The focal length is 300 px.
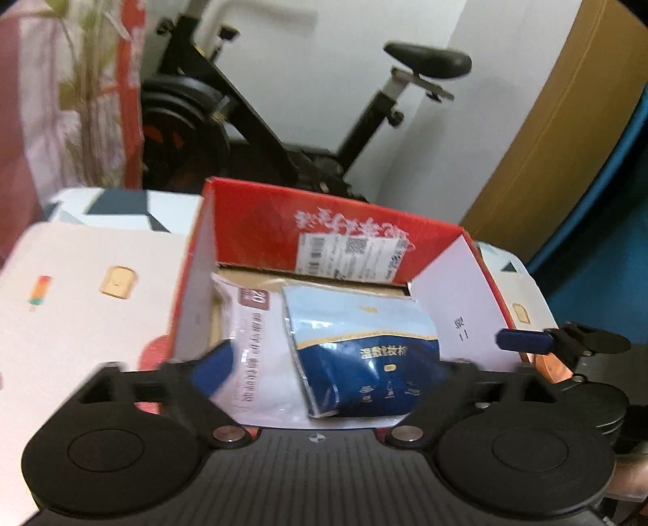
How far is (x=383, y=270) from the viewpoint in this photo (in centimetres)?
37.8

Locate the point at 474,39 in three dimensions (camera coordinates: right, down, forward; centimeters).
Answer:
(50.0, -75.1, 65.2)

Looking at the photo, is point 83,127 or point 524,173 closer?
point 83,127

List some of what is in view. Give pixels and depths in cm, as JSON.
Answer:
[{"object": "bench", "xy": [81, 275], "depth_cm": 28.4}]

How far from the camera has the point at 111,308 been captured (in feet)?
0.907

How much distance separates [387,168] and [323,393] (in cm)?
114.9

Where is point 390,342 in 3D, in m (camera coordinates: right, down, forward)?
(0.066, 0.064, 0.268)

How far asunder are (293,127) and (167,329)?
94.7cm

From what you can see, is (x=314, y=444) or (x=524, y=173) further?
(x=524, y=173)

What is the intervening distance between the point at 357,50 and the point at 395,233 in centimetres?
86.3

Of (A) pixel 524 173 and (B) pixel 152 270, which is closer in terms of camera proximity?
(B) pixel 152 270

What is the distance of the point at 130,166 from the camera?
0.600m

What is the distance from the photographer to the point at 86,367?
0.740 ft

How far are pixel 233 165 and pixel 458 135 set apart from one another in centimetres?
69.2

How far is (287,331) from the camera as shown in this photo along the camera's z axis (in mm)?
269

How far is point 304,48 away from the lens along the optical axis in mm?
803

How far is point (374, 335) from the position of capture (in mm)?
268

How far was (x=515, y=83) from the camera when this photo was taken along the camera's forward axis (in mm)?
532
